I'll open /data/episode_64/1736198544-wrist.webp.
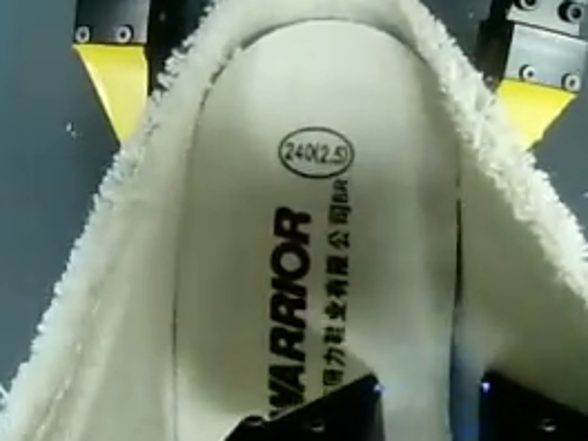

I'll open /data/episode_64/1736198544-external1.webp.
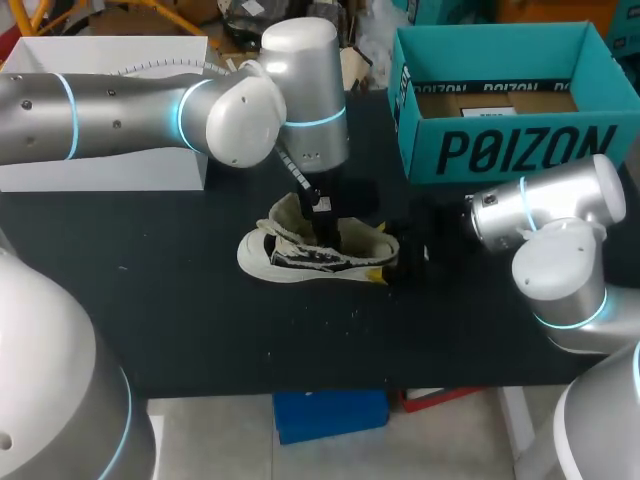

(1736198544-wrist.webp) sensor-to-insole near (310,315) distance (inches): 4.3
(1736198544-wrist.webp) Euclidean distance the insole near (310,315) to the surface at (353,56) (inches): 2.5
